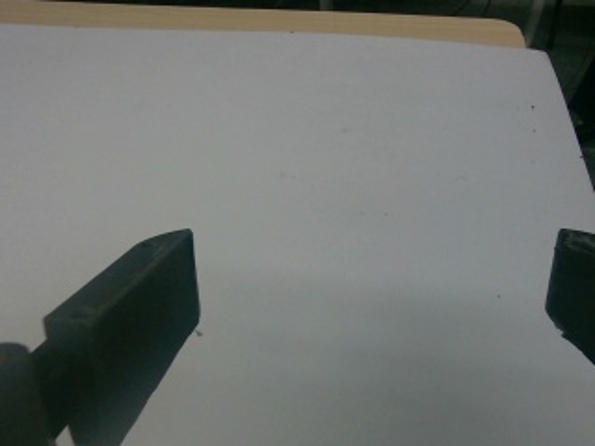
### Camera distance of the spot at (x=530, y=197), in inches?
The camera is 8.2 inches from the spot at (x=530, y=197).

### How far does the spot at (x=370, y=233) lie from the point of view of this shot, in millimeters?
Looks like 203 millimeters.

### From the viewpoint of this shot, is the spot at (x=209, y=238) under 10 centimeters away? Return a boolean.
False

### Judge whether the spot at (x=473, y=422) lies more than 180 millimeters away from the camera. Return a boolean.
False

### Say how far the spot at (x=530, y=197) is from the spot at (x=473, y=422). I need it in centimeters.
That's roughly 12.5 centimeters.

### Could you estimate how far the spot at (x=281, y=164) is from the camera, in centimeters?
Its depth is about 24.0 centimeters.

